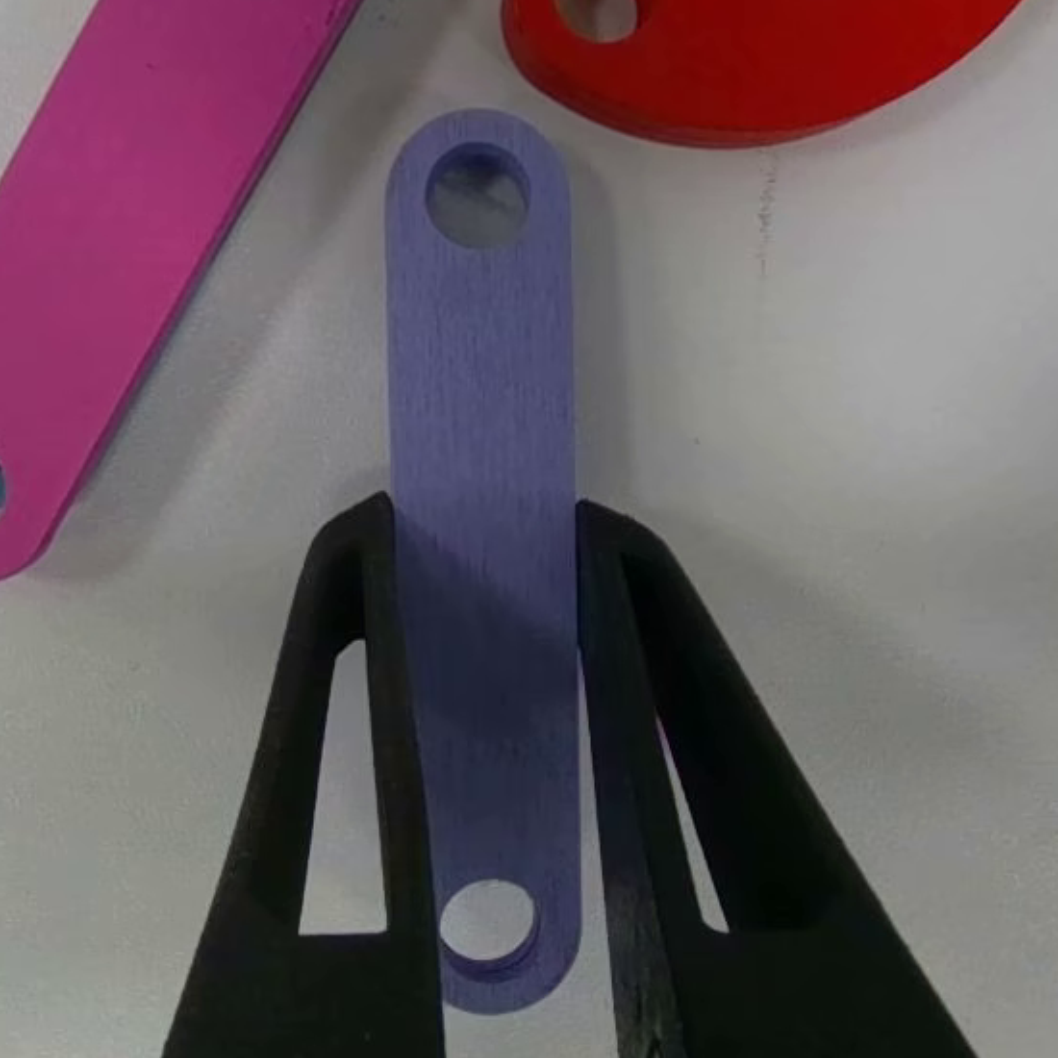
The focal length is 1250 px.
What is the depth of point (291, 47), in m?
0.113
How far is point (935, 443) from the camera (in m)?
0.133
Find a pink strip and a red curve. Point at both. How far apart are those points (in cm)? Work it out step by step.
Pink strip: at (118, 233), depth: about 11.5 cm
Red curve: at (808, 22), depth: about 12.0 cm
Offset in the image plane: about 6.9 cm
Depth offset = 12.0 - 11.5 = 0.5 cm
Straight-line distance = sqrt(offset in the image plane^2 + depth offset^2) = sqrt(6.9^2 + 0.5^2) = 6.9 cm
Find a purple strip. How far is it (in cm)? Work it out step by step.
Position in the image: (481, 483)
Edge pixels: (477, 110), (490, 1014)
Size in pixels = sqrt((490 - 477)^2 + (1014 - 110)^2) = 904 px
Physical size: about 8.7 cm
Distance from the camera = focal length * physical size / size in pixels = 1250 * 8.7 / 904 = 12.0 cm
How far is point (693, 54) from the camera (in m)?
0.119
